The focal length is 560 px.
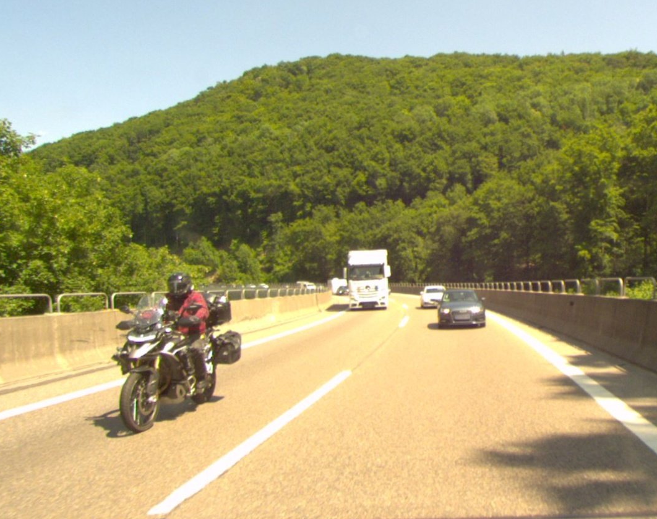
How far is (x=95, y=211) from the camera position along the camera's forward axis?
2393cm

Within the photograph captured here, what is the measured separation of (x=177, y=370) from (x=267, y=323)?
60.0 ft

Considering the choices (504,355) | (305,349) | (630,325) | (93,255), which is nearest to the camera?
(630,325)

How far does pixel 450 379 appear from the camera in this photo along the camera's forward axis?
947cm

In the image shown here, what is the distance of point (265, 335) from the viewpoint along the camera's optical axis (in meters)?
21.4

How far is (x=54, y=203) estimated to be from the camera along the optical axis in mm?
20089

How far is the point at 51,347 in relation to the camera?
1266cm

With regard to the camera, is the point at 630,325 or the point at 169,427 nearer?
the point at 169,427

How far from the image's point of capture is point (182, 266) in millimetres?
31394

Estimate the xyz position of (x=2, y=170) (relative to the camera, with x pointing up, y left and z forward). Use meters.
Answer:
(2.18, 7.84, 17.23)

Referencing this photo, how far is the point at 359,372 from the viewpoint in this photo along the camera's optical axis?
436 inches

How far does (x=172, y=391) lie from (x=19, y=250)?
16664 millimetres

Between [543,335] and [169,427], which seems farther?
[543,335]

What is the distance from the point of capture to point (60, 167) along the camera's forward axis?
2606cm

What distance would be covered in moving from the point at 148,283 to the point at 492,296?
18.2m

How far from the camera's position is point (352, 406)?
796 cm

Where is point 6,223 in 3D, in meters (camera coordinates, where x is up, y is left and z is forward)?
(1.05, 9.73, 21.49)

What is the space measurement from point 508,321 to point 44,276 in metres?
14.8

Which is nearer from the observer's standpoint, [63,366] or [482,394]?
[482,394]

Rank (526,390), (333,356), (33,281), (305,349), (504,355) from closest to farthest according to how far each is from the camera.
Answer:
(526,390), (504,355), (333,356), (305,349), (33,281)

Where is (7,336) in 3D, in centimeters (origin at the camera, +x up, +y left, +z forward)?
(-141, 533, 1163)

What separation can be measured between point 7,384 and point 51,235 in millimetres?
10567

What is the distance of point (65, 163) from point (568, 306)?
68.3 ft
